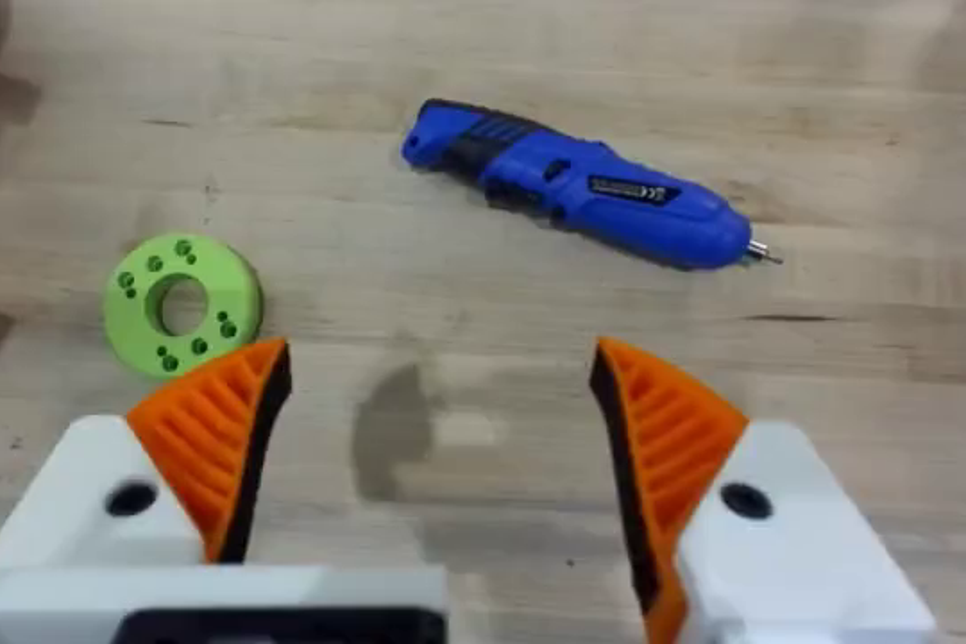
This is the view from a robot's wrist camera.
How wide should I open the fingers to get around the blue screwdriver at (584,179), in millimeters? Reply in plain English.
For the blue screwdriver at (584,179), the width is 49 millimeters.
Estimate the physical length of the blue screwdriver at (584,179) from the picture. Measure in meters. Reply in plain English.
Judging from the image, the blue screwdriver at (584,179) is about 0.229 meters long.
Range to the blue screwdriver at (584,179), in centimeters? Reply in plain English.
The blue screwdriver at (584,179) lies at roughly 36.6 centimeters from the camera.
